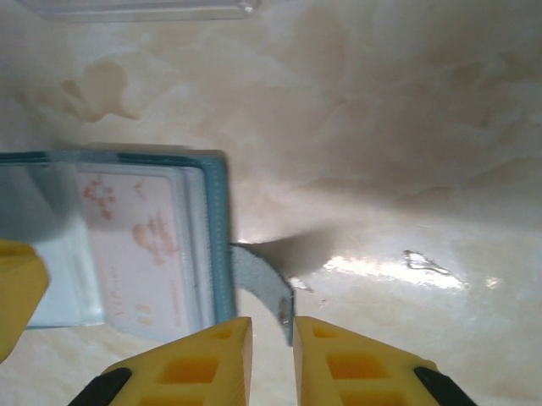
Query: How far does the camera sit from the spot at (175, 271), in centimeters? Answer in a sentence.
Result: In this image, the depth of the spot at (175, 271) is roughly 15.8 cm.
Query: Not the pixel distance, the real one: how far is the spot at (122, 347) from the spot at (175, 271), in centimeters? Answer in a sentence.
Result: The Euclidean distance from the spot at (122, 347) to the spot at (175, 271) measures 9.3 cm.
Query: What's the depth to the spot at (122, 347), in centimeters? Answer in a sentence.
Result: The spot at (122, 347) has a depth from the camera of 21.0 cm.
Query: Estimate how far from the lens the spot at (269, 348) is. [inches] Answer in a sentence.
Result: The spot at (269, 348) has a depth from the camera of 6.6 in.
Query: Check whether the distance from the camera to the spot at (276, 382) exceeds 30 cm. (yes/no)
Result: No.
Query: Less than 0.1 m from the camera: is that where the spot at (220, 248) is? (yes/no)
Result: No.
